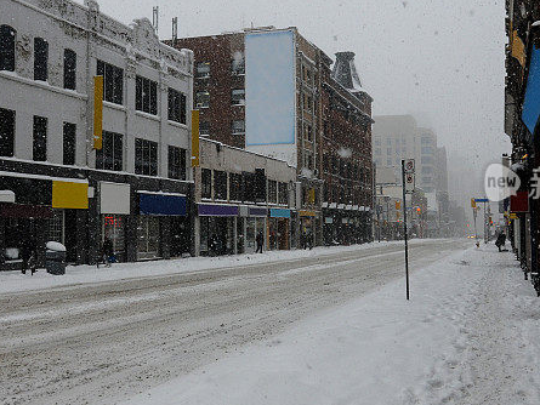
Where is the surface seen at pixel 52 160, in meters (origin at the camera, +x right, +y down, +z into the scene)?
(-9.93, -1.92, 28.94)

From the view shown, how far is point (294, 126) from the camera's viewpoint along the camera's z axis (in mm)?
59155

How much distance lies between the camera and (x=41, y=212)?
90.9ft

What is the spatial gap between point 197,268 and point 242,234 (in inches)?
800

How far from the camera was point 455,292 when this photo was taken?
15.7m

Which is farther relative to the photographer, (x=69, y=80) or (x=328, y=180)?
(x=328, y=180)

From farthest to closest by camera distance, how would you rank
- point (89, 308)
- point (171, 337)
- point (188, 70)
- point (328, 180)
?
point (328, 180) > point (188, 70) > point (89, 308) > point (171, 337)

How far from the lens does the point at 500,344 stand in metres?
8.85

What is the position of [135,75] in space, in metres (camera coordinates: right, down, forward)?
(-7.56, -7.12, 35.39)

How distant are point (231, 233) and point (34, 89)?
2104cm

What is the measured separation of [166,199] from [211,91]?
25.0m

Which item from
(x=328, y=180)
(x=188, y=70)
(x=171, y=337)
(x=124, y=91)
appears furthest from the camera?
(x=328, y=180)

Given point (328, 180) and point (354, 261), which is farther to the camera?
point (328, 180)

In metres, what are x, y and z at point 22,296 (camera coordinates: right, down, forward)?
(-6.27, 2.37, 16.14)

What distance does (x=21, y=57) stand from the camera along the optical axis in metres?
27.4

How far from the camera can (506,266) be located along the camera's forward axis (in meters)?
27.3

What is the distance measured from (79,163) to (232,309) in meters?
20.1

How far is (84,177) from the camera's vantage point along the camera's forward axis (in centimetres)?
3059

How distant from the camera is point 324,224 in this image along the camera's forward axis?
67.6 metres

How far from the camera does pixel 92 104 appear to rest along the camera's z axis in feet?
103

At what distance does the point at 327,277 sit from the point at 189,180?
2068 centimetres

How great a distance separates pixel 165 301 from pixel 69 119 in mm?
18438

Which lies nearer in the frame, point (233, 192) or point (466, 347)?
point (466, 347)
